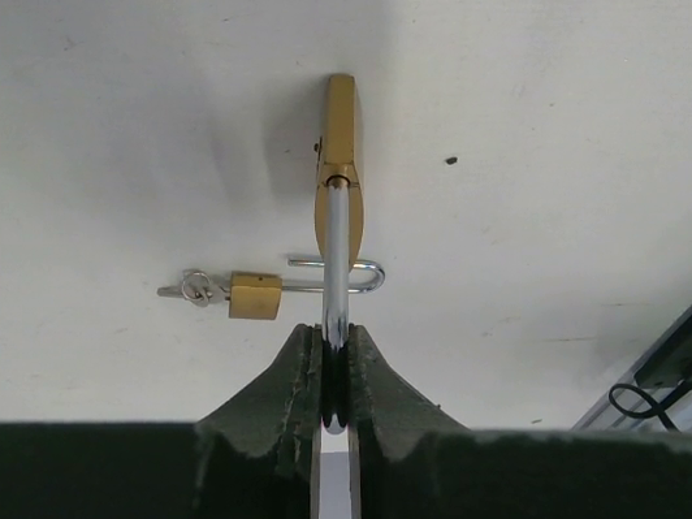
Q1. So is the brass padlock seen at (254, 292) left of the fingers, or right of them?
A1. left

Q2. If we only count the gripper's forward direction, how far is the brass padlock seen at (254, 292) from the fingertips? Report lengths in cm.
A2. 7.7

